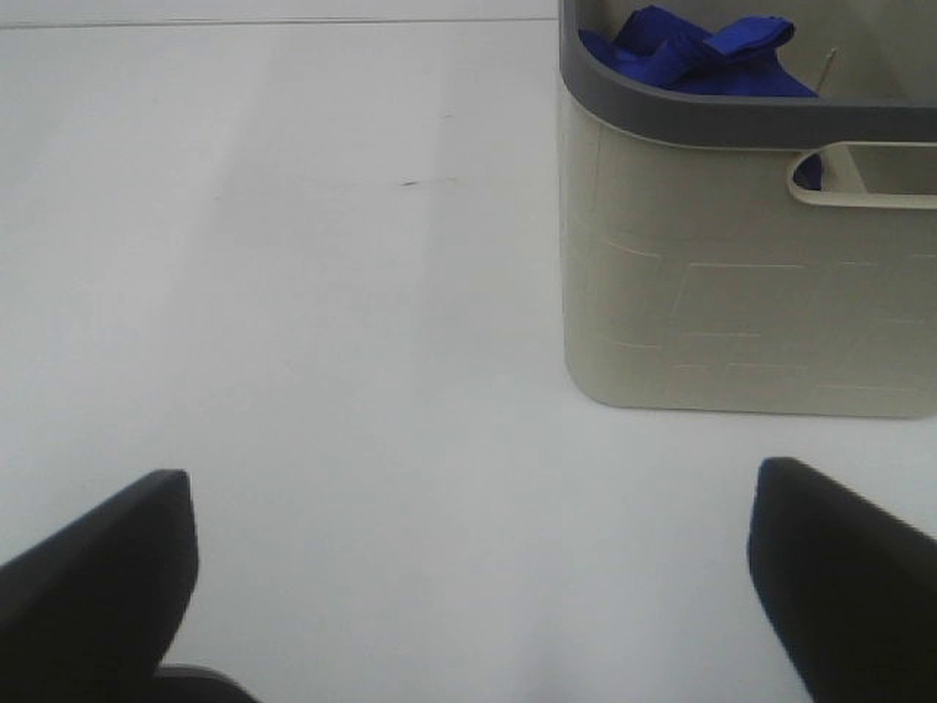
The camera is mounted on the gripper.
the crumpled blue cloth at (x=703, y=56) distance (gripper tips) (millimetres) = 417
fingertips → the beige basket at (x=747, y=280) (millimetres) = 239
